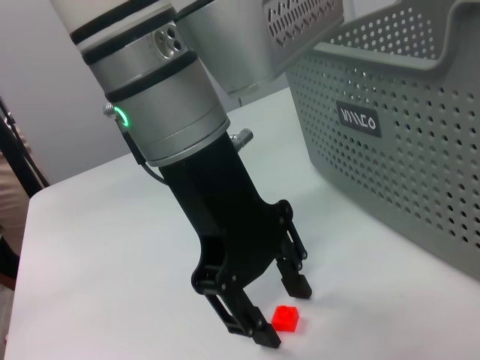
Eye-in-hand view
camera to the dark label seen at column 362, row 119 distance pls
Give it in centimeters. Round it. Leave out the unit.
34
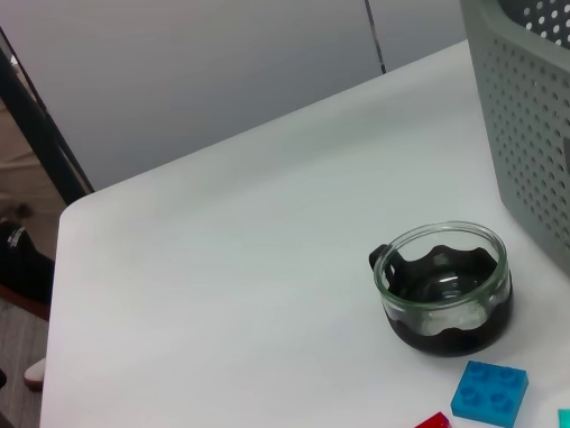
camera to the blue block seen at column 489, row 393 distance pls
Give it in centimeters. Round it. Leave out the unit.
35
